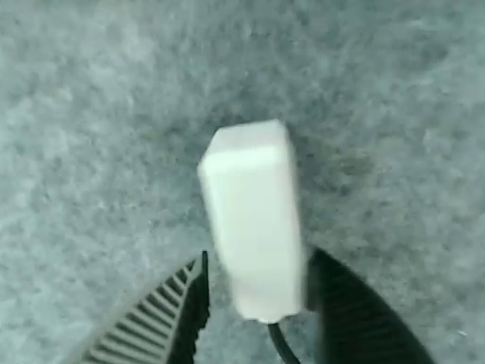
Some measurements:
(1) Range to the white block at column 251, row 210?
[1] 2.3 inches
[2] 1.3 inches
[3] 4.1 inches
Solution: 3
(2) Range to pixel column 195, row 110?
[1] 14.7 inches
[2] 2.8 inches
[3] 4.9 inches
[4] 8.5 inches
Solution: 3
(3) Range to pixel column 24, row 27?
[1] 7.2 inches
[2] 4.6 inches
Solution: 2
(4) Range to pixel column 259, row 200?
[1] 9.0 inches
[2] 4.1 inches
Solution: 2
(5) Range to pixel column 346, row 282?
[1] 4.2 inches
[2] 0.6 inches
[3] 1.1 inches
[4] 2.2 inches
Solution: 1
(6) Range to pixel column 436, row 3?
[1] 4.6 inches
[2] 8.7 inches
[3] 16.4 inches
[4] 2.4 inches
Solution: 1
